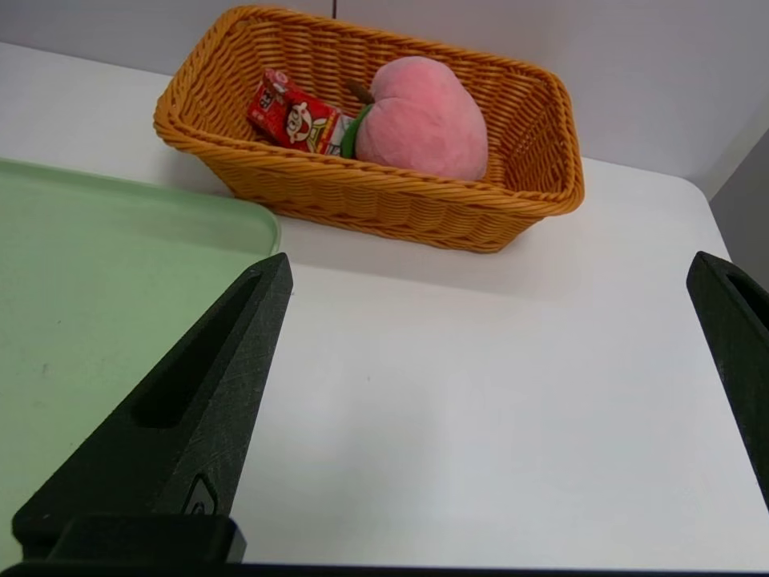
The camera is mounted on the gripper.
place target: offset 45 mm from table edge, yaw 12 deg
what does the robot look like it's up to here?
Probably picking or placing items
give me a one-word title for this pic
Basket
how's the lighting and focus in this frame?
Evenly lit, slightly soft focus
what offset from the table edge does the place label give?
The label gives an offset of 45 mm.
How long is the orange basket at (408,212), as best you can tell? Reply in plain English.
close to 29 centimeters
Guess how far the red snack packet at (293,123) is from the lens. Reply in plain English.
Maybe 41 centimeters.
